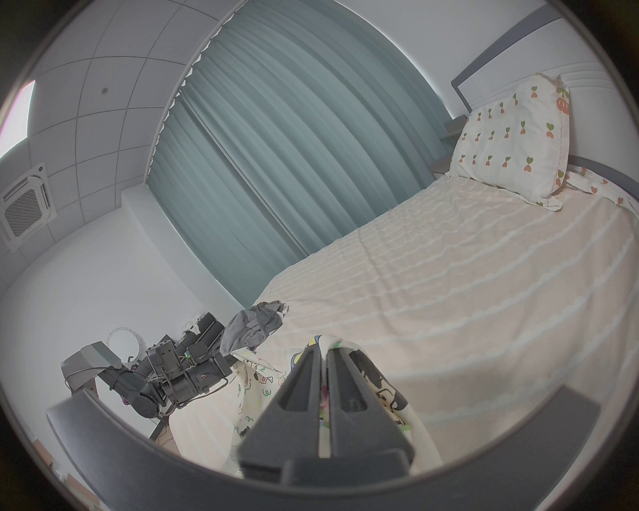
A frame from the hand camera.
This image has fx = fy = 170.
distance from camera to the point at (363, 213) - 137.9 cm
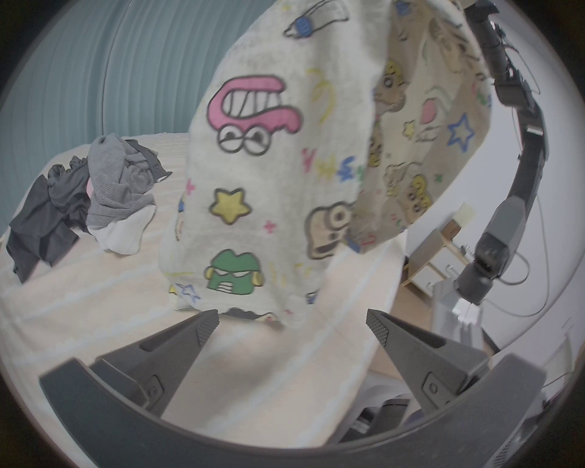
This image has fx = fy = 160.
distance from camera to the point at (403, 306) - 86.4 cm
